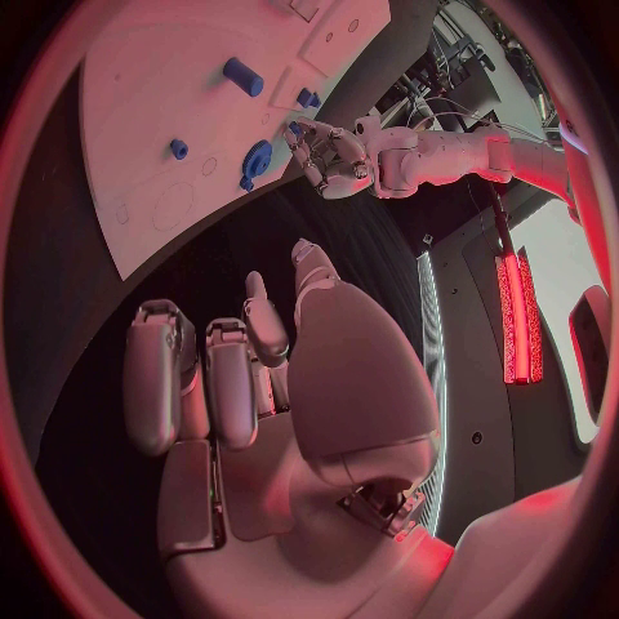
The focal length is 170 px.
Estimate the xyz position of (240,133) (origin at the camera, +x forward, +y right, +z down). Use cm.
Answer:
(18.4, -8.9, -19.4)

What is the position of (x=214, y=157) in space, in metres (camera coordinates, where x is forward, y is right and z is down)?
(0.181, -0.120, -0.162)

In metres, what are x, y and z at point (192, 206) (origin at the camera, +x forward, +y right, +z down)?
(0.214, -0.169, -0.123)

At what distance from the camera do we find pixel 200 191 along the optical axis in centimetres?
20.5

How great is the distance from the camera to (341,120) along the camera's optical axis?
1.346 feet

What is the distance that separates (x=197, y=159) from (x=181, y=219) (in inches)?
3.31

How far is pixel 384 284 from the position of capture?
61.25 inches

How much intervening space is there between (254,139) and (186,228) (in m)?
0.158

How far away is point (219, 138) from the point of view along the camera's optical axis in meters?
0.162

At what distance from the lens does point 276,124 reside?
0.226 meters

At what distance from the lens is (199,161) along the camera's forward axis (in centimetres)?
16.3

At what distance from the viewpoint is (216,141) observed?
0.525 feet

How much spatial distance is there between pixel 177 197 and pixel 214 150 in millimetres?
69

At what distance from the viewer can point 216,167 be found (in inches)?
7.71

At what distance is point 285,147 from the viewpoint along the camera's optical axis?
31.5cm
